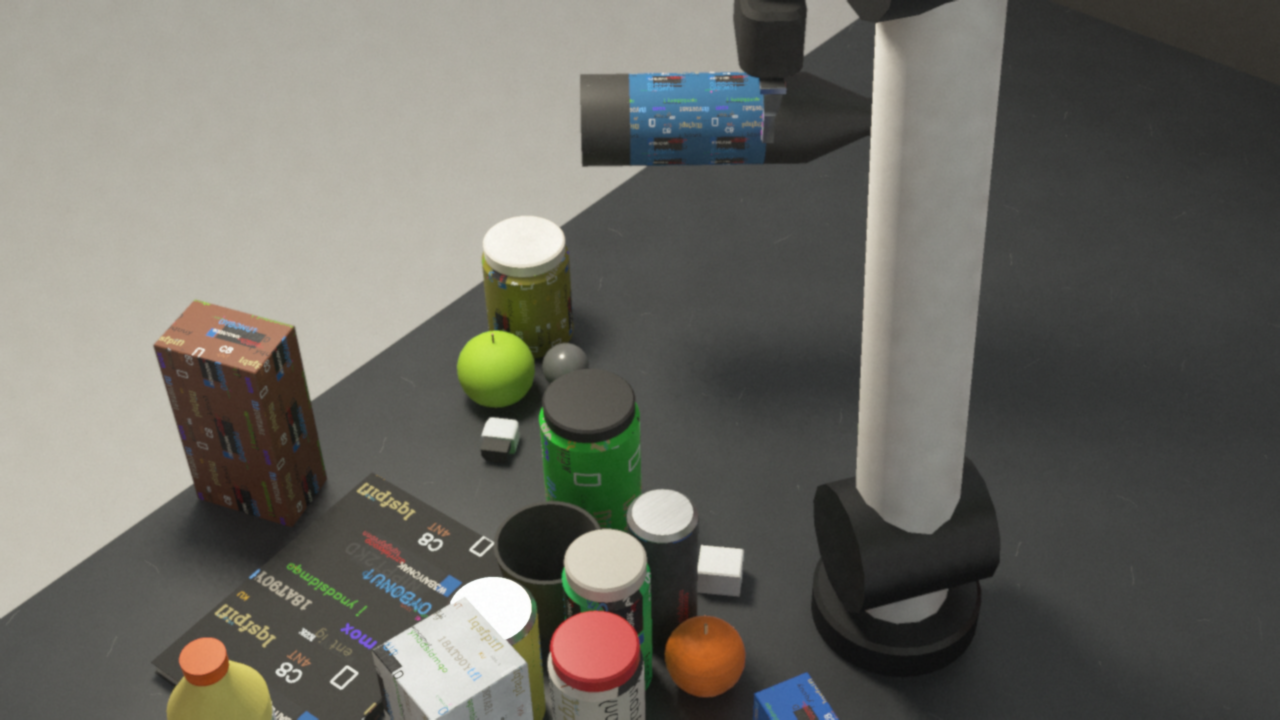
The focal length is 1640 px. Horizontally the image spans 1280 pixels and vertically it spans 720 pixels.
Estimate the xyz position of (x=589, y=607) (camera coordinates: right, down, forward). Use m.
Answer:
(-0.036, 0.176, 1.166)

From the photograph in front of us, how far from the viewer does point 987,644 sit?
1.285m

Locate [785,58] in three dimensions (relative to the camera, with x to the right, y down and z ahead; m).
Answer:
(0.112, -0.232, 1.261)

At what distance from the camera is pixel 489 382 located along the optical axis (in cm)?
144.9

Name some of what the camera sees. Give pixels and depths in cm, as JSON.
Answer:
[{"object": "jar", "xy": [592, 445], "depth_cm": 129.0}, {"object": "box", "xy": [242, 411], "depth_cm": 130.6}]

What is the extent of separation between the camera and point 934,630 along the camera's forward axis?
1253 millimetres

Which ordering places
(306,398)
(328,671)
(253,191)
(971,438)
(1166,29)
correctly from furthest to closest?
(253,191)
(1166,29)
(971,438)
(306,398)
(328,671)

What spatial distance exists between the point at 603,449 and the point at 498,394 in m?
0.195

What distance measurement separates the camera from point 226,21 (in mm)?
3232

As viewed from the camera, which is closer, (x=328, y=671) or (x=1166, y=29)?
(x=328, y=671)

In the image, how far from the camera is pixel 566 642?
1.132 m

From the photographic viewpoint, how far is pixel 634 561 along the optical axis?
3.844 feet

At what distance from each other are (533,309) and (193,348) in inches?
12.88

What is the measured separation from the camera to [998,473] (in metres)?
1.420

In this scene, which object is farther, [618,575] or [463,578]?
[463,578]

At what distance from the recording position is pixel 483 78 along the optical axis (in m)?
3.065

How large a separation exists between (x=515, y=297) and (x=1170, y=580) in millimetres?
611

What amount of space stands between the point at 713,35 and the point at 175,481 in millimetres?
1413
